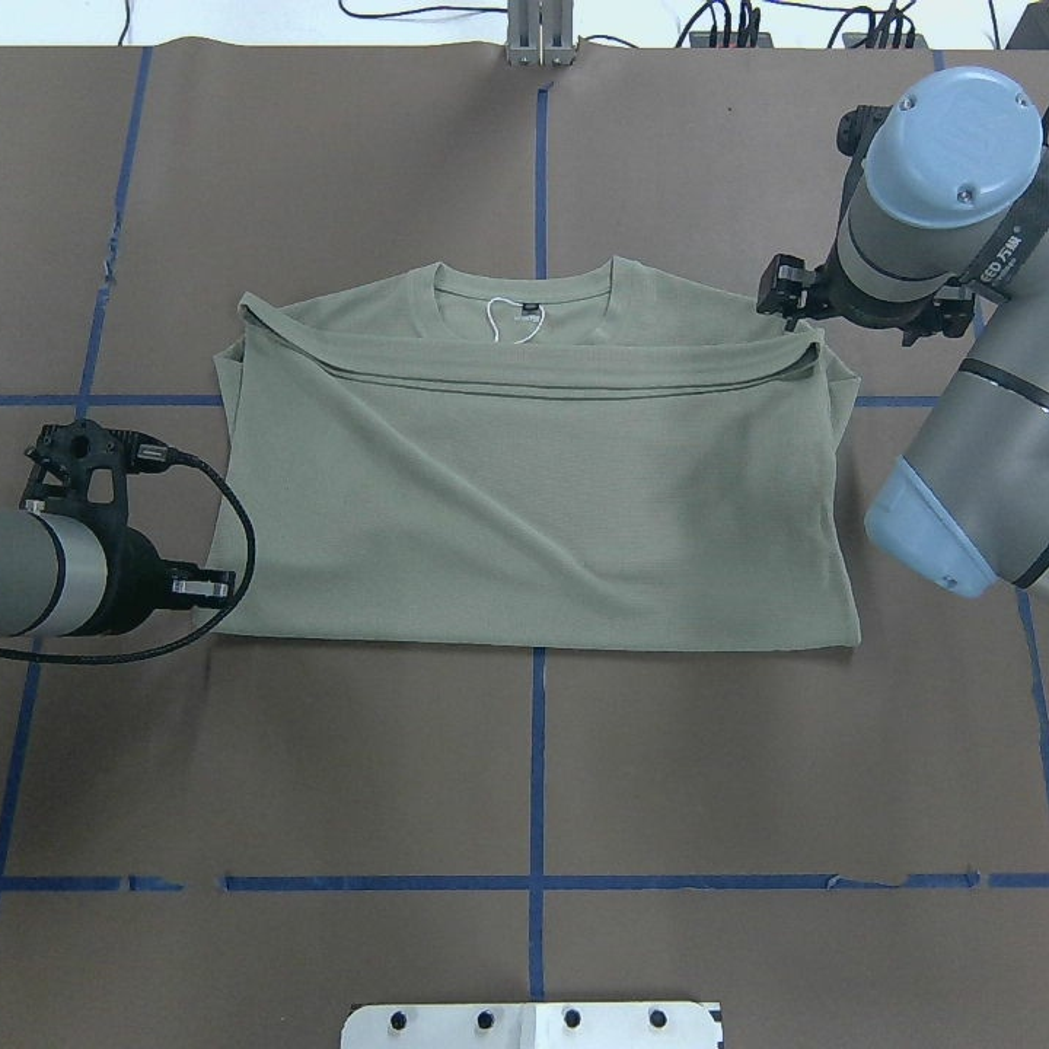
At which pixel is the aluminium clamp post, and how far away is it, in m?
(539, 31), 0.990 m
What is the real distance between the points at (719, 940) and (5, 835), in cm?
53.8
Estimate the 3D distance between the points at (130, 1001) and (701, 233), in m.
0.80
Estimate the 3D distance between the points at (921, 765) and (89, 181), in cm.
91.5
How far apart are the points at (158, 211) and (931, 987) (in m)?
0.94
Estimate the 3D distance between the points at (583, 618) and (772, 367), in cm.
28.0
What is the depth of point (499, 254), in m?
0.95
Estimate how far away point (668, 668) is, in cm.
81.8
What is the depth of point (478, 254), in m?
0.95
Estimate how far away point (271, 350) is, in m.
0.89
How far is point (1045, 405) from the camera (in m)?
0.51
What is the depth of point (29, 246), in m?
0.94
